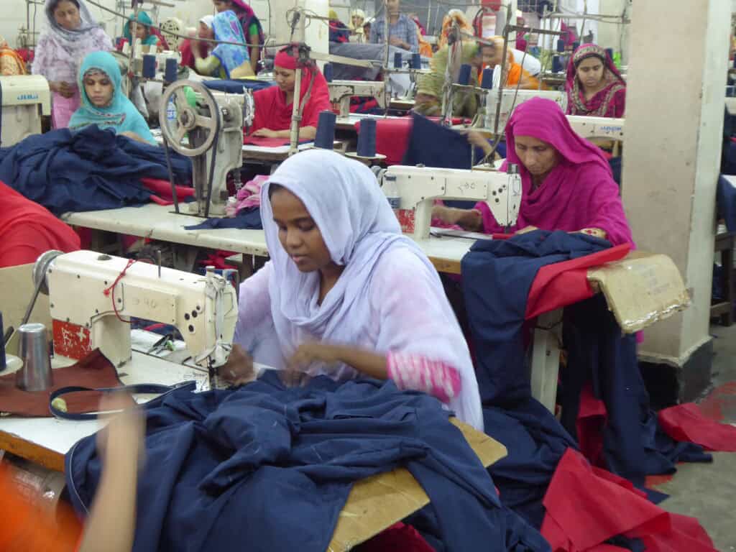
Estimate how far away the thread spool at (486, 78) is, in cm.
534.0
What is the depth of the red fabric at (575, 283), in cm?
245.9
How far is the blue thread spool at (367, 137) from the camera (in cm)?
378.3
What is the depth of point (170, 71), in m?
4.80
